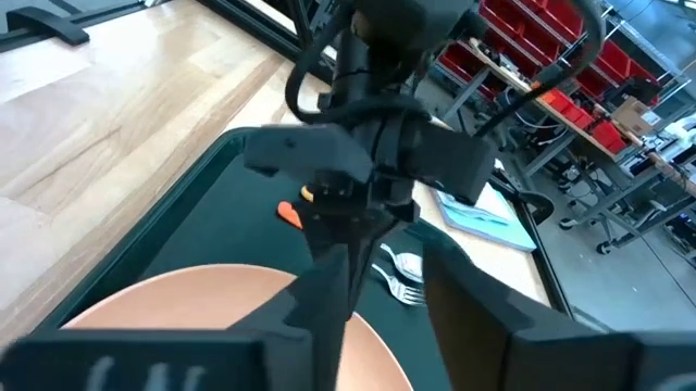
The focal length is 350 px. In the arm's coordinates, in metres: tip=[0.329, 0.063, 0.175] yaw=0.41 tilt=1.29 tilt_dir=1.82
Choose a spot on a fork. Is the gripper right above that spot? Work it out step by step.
Fork: pixel (397, 287)
Spot straight below the gripper: below the picture
Gap right in the picture: about 0.143 m
Gap up in the picture: about 0.155 m
Picture right, in the arm's axes = (cos(yaw), sin(yaw)) = (cos(0.41), sin(0.41)) = (0.917, 0.399)
Picture up, in the arm's axes = (-sin(yaw), cos(yaw)) = (-0.399, 0.917)
Move = gap right * picture right + gap up * picture up = 0.143 * (0.917, 0.399) + 0.155 * (-0.399, 0.917) = (0.069, 0.199) m
Target = tip + move = (0.329, 0.063) + (0.069, 0.199) = (0.398, 0.262) m
Length of the move = sqrt(0.069^2 + 0.199^2) = 0.211 m
Lined up (within 0.02 m)? 0.211 >= 0.02, so no
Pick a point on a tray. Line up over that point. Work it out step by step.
Tray: pixel (207, 206)
Spot straight below the gripper: below the picture
Gap right in the picture: about -0.062 m
Gap up in the picture: about 0.161 m
Picture right, in the arm's axes = (cos(yaw), sin(yaw)) = (cos(0.41), sin(0.41)) = (0.917, 0.399)
Picture up, in the arm's axes = (-sin(yaw), cos(yaw)) = (-0.399, 0.917)
Move = gap right * picture right + gap up * picture up = -0.062 * (0.917, 0.399) + 0.161 * (-0.399, 0.917) = (-0.121, 0.123) m
Target = tip + move = (0.329, 0.063) + (-0.121, 0.123) = (0.208, 0.186) m
Length of the move = sqrt((-0.121)^2 + 0.123^2) = 0.173 m
Lined up before moving (within 0.02 m)? 0.173 >= 0.02, so no
